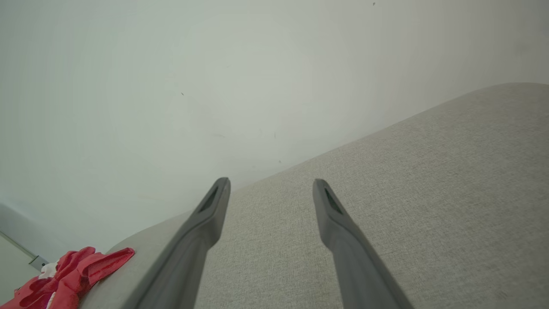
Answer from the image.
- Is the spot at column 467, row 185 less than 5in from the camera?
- No.
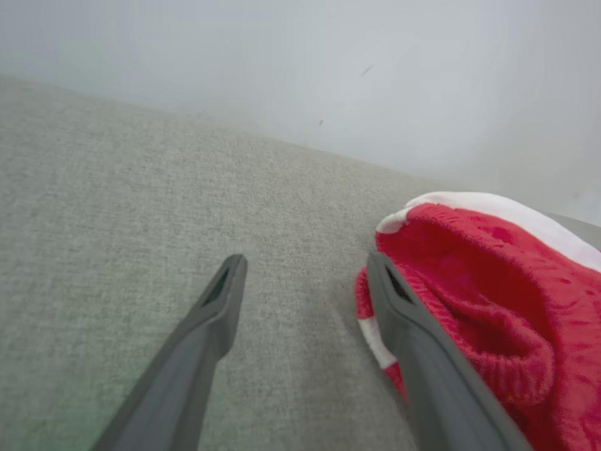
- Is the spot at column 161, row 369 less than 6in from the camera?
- Yes.
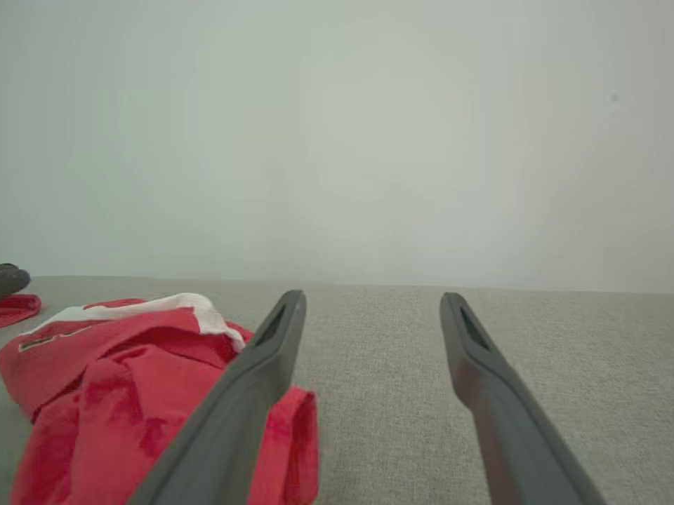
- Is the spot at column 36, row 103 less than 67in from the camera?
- Yes.
